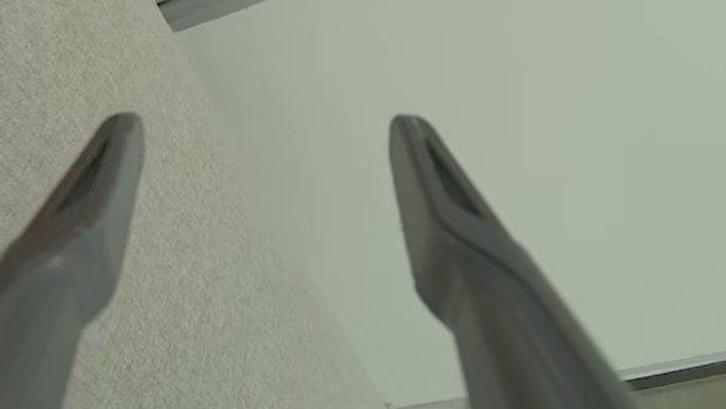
Which of the spot at pixel (227, 144) or the spot at pixel (312, 52) is the shorter distance from the camera?
A. the spot at pixel (227, 144)
B. the spot at pixel (312, 52)
Answer: A
what's the real distance the spot at pixel (517, 314) to the spot at pixel (368, 276)
A. 100 cm
B. 57 cm
Answer: A
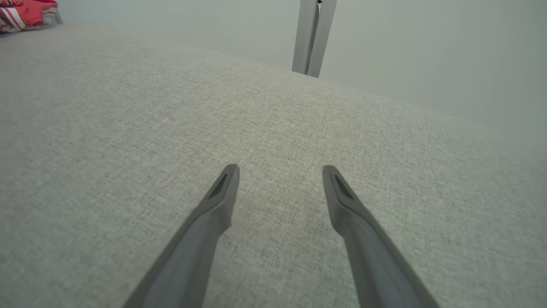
Which of the spot at pixel (278, 56) or the spot at pixel (122, 191) is the shorter distance from the camera?
A. the spot at pixel (278, 56)
B. the spot at pixel (122, 191)
Answer: B
what's the real distance the spot at pixel (85, 247) to the spot at pixel (468, 76)
A. 64 cm
B. 33 cm
C. 122 cm
Answer: A
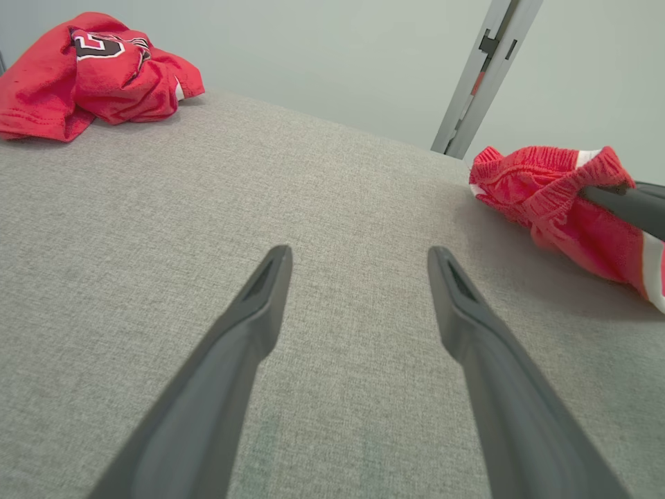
Which of the spot at pixel (39, 352) or the spot at pixel (616, 129) is the shorter distance from the camera?
A. the spot at pixel (39, 352)
B. the spot at pixel (616, 129)
Answer: A
what's the real distance the spot at pixel (142, 371) to the spot at pixel (39, 352)
A. 5 cm
B. 9 cm
Answer: A
